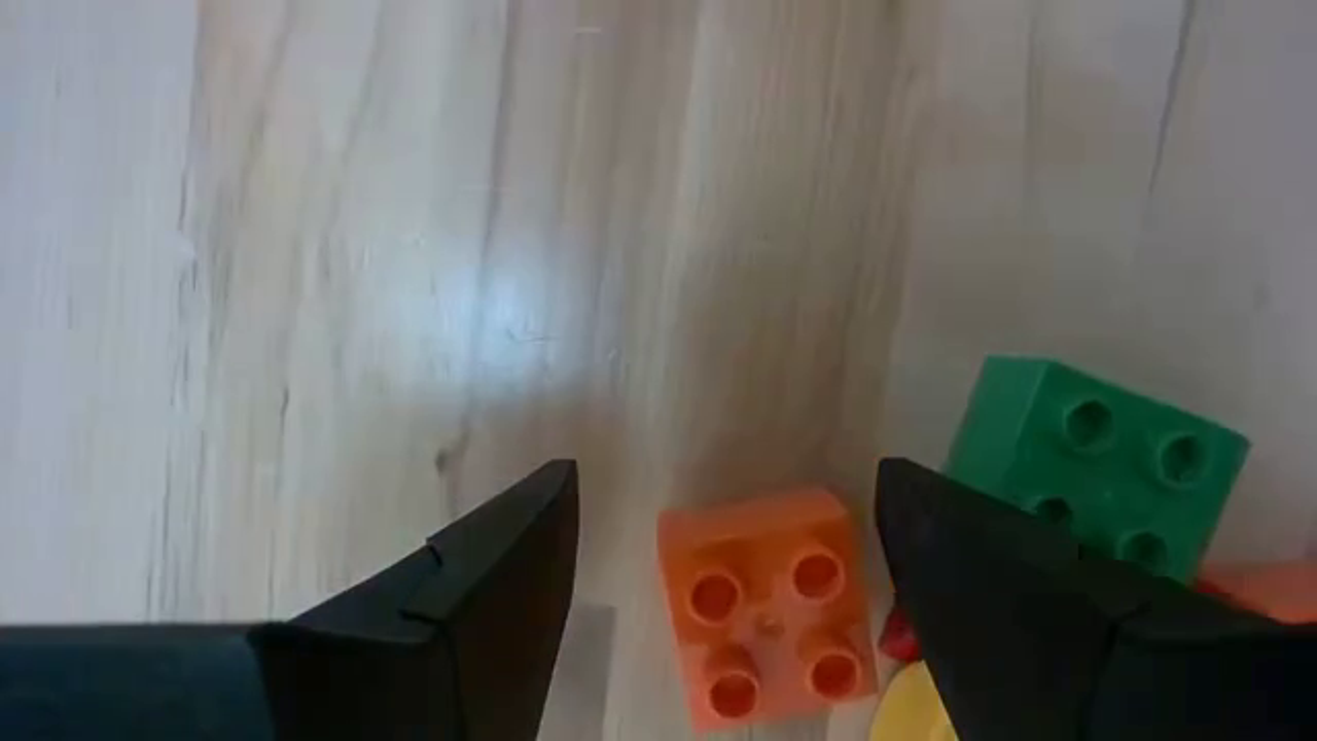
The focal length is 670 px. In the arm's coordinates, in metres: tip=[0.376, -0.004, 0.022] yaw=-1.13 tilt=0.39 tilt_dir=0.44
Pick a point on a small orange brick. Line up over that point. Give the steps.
Small orange brick: pixel (766, 630)
Where the gripper would land: (719, 482)
Error right in the image ≈ 0.006 m
Error up in the image ≈ -0.023 m
Image right, in the arm's axes = (cos(yaw), sin(yaw)) = (cos(-1.13), sin(-1.13)) = (0.427, -0.904)
Image up, in the arm's axes = (-sin(yaw), cos(yaw)) = (0.904, 0.427)
Move = error right * image right + error up * image up = 0.006 * (0.427, -0.904) + (-0.023) * (0.904, 0.427) = (-0.018, -0.015) m
New position = tip + move = (0.376, -0.004) + (-0.018, -0.015) = (0.358, -0.019) m
Distance to move = sqrt((-0.018)^2 + (-0.015)^2) = 0.023 m
Lined up already (within 0.02 m)? 0.023 >= 0.02, so no
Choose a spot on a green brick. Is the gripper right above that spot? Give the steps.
Green brick: pixel (1097, 464)
Where the gripper would land: (719, 482)
Error right in the image ≈ 0.059 m
Error up in the image ≈ 0.004 m
Image right, in the arm's axes = (cos(yaw), sin(yaw)) = (cos(-1.13), sin(-1.13)) = (0.427, -0.904)
Image up, in the arm's axes = (-sin(yaw), cos(yaw)) = (0.904, 0.427)
Move = error right * image right + error up * image up = 0.059 * (0.427, -0.904) + 0.004 * (0.904, 0.427) = (0.029, -0.052) m
New position = tip + move = (0.376, -0.004) + (0.029, -0.052) = (0.405, -0.056) m
Distance to move = sqrt(0.029^2 + (-0.052)^2) = 0.060 m
Lined up (within 0.02 m)? 0.060 >= 0.02, so no
